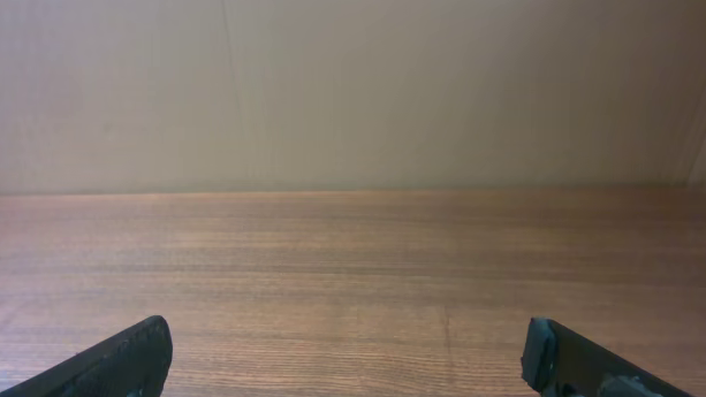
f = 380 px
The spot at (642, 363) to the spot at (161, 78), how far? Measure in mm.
680 millimetres
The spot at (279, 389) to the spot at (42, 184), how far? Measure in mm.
656 millimetres
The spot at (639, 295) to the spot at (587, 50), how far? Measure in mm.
349 millimetres
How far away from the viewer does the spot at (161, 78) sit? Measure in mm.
578 millimetres
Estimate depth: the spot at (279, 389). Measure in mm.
291 millimetres
